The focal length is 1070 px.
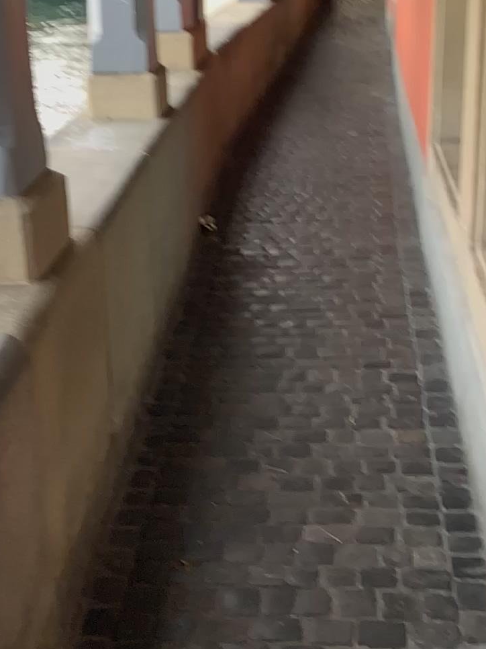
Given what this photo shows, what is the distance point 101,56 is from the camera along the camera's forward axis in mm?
4024

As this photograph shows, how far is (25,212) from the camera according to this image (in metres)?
2.32

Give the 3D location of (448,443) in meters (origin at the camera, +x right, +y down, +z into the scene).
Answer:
(0.59, 0.34, 3.09)

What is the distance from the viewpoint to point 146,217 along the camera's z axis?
369cm

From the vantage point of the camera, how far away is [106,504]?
2826mm

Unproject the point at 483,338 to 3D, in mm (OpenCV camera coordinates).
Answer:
(609, 34, 2723)

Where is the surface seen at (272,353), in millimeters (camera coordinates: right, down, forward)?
(102, 101, 3762)

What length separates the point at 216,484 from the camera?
291 centimetres

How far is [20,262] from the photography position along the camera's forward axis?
7.52 ft

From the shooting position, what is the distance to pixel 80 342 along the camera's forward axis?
8.44 feet

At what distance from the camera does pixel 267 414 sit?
10.9 feet

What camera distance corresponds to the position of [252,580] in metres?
2.50
